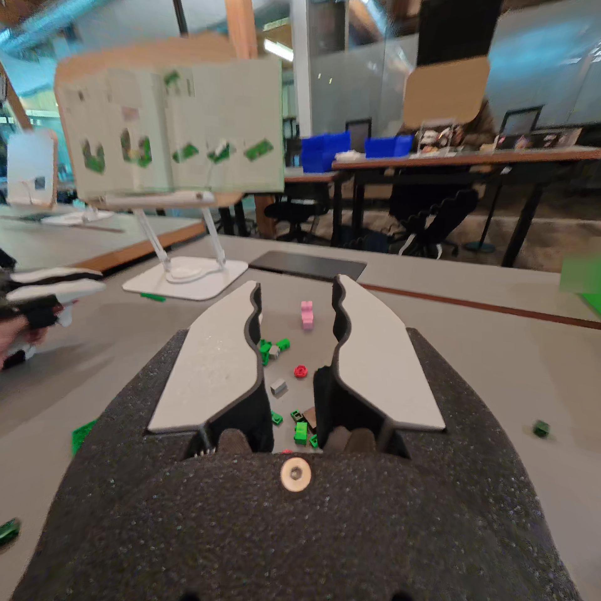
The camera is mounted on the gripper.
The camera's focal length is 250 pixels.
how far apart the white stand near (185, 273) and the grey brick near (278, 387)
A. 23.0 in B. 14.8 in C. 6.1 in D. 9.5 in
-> B. 14.8 in
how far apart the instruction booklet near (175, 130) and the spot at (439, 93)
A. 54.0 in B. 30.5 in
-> A. 54.0 in
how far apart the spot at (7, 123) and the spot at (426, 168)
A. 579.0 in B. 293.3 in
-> B. 293.3 in
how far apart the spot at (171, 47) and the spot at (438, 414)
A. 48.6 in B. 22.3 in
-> B. 22.3 in
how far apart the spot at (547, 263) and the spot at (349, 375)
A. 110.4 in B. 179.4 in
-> A. 110.4 in
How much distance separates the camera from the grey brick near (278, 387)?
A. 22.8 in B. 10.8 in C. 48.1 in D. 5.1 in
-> B. 10.8 in
